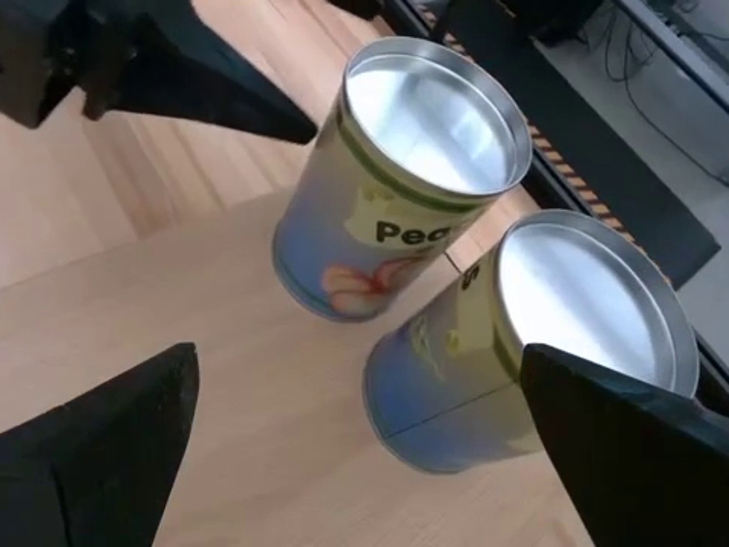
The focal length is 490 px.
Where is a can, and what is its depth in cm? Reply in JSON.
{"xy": [421, 152], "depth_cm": 14.8}
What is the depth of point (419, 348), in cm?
17.2
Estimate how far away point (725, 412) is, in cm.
33.0
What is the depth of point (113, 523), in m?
0.07
